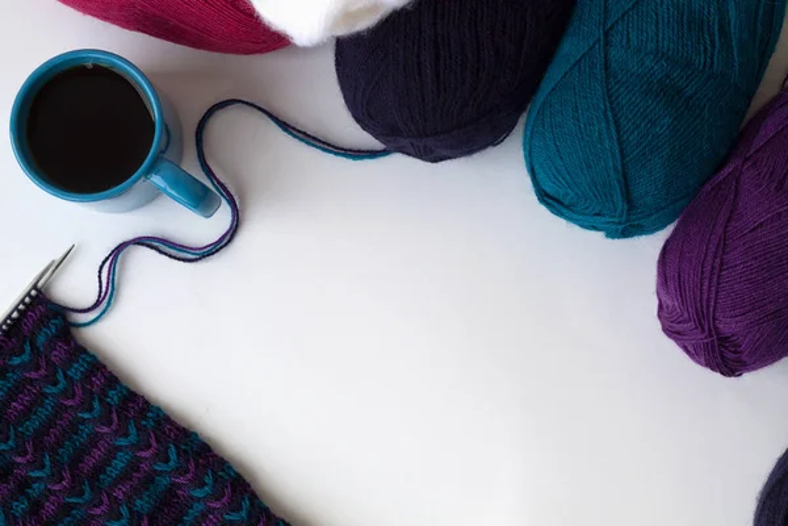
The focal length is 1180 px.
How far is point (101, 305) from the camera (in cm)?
70.2
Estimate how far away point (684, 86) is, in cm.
60.4
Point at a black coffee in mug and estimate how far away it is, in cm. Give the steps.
Pixel: (88, 129)
Edges: (61, 188), (116, 72)
Size in pixels = sqrt((116 - 61)^2 + (188 - 72)^2) = 128 px
Actual size ≈ 7.1 cm
Depth = focal length * actual size / size in pixels = 1180 * 7.1 / 128 = 65.5 cm
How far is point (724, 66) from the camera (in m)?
0.605
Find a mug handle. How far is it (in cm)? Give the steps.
Pixel: (184, 188)
Edges: (154, 167), (217, 209)
Size in pixels = sqrt((217 - 154)^2 + (209 - 167)^2) = 76 px
Actual size ≈ 4.2 cm
Depth = focal length * actual size / size in pixels = 1180 * 4.2 / 76 = 65.2 cm
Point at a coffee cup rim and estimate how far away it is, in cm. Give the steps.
Pixel: (49, 75)
Edges: (15, 154), (151, 83)
Size in pixels = sqrt((151 - 15)^2 + (154 - 83)^2) = 153 px
Actual size ≈ 8.4 cm
Depth = focal length * actual size / size in pixels = 1180 * 8.4 / 153 = 64.8 cm
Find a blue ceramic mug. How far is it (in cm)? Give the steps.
Pixel: (147, 171)
Edges: (24, 84), (216, 208)
Size in pixels = sqrt((216 - 24)^2 + (208 - 84)^2) = 229 px
Actual size ≈ 12.5 cm
Depth = focal length * actual size / size in pixels = 1180 * 12.5 / 229 = 64.4 cm
